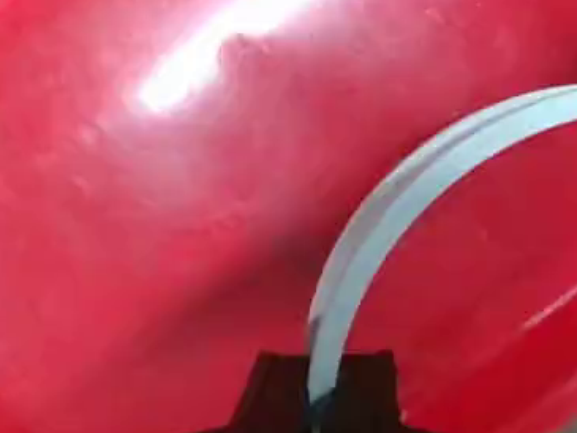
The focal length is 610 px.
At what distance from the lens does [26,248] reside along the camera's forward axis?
0.776ft

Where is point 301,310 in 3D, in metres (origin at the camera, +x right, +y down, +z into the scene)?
(0.005, 0.036, 0.238)

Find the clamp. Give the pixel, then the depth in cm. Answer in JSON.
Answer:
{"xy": [487, 139], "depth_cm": 12.6}

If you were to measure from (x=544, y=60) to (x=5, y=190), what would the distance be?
0.654ft

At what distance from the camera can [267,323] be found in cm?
24.0

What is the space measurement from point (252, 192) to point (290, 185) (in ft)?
0.05

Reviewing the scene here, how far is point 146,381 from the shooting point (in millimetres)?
249

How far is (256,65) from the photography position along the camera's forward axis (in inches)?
8.50

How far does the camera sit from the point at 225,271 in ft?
0.77

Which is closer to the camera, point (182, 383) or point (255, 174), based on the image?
point (255, 174)

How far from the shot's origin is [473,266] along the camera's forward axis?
0.757ft

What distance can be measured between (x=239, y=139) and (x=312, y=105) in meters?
0.03

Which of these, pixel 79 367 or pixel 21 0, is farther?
pixel 79 367

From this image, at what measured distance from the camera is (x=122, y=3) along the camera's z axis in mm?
212

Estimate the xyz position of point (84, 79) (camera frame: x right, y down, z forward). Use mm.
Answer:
(-70, -48, 220)

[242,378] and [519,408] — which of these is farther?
[242,378]

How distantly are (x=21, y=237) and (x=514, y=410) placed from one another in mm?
191

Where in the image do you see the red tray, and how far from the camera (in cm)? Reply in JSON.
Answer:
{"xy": [92, 201], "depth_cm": 23.1}

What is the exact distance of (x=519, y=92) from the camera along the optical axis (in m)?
0.21
